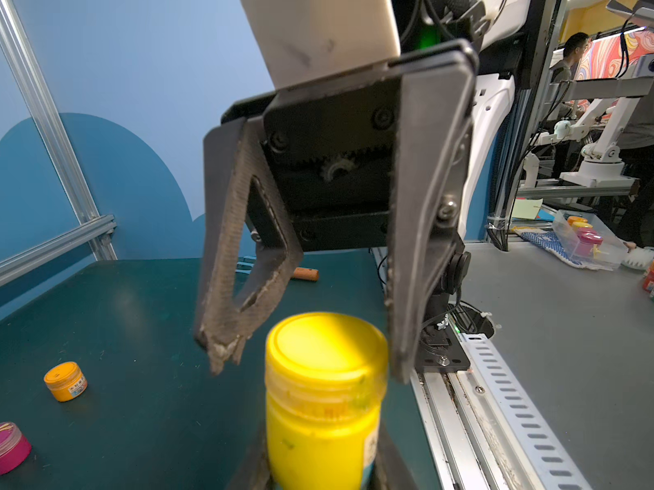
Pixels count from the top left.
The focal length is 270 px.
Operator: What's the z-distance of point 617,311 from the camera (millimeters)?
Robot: Point 617,311 sits about 468 mm away.
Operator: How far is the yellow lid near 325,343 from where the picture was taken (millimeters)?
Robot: Its depth is about 69 mm.
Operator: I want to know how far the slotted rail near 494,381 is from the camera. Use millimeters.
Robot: It's roughly 340 mm from the lens.
